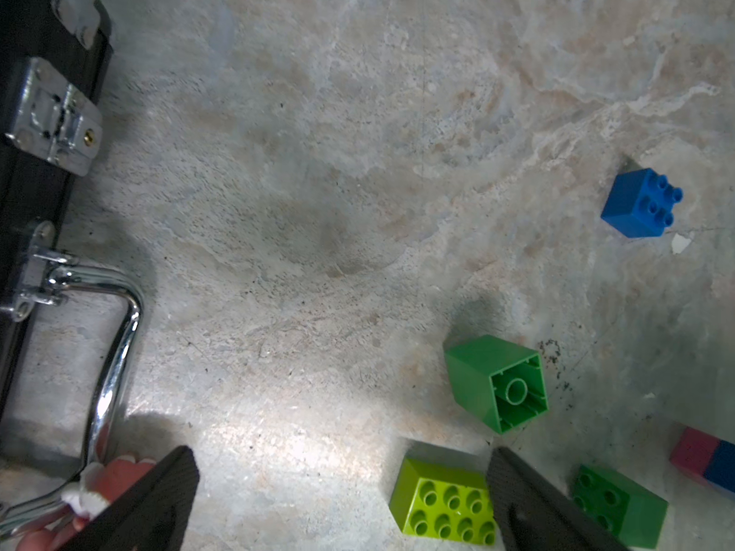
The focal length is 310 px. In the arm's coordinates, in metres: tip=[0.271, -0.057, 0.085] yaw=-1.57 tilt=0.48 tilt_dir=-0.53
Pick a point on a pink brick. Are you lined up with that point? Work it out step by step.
Pink brick: at (698, 444)
Going straight down, the gripper lands at: (305, 369)
Error right in the image ≈ 0.308 m
Error up in the image ≈ -0.082 m
Image right, in the arm's axes = (cos(yaw), sin(yaw)) = (cos(-1.57), sin(-1.57)) = (0.001, -1.000)
Image up, in the arm's axes = (-sin(yaw), cos(yaw)) = (1.000, 0.001)
Move = error right × image right + error up × image up = 0.308 × (0.001, -1.000) + (-0.082) × (1.000, 0.001) = (-0.082, -0.308) m
Target = tip + move = (0.271, -0.057) + (-0.082, -0.308) = (0.189, -0.365) m
Length of the move = √((-0.082)² + (-0.308)²) = 0.319 m
Lined up (within 0.02 m)? 0.319 ≥ 0.02, so no
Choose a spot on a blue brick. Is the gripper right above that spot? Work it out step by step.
Blue brick: at (642, 198)
Going straight down, the gripper lands at: (305, 369)
Error right in the image ≈ 0.217 m
Error up in the image ≈ 0.093 m
Image right, in the arm's axes = (cos(yaw), sin(yaw)) = (cos(-1.57), sin(-1.57)) = (0.001, -1.000)
Image up, in the arm's axes = (-sin(yaw), cos(yaw)) = (1.000, 0.001)
Move = error right × image right + error up × image up = 0.217 × (0.001, -1.000) + 0.093 × (1.000, 0.001) = (0.093, -0.217) m
Target = tip + move = (0.271, -0.057) + (0.093, -0.217) = (0.364, -0.274) m
Length of the move = √(0.093² + (-0.217)²) = 0.236 m
Lined up (within 0.02 m)? 0.236 ≥ 0.02, so no
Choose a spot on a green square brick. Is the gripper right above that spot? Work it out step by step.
Green square brick: at (627, 509)
Going straight down, the gripper lands at: (305, 369)
Error right in the image ≈ 0.205 m
Error up in the image ≈ -0.097 m
Image right, in the arm's axes = (cos(yaw), sin(yaw)) = (cos(-1.57), sin(-1.57)) = (0.001, -1.000)
Image up, in the arm's axes = (-sin(yaw), cos(yaw)) = (1.000, 0.001)
Move = error right × image right + error up × image up = 0.205 × (0.001, -1.000) + (-0.097) × (1.000, 0.001) = (-0.097, -0.205) m
Target = tip + move = (0.271, -0.057) + (-0.097, -0.205) = (0.174, -0.262) m
Length of the move = √((-0.097)² + (-0.205)²) = 0.227 m
Lined up (within 0.02 m)? 0.227 ≥ 0.02, so no
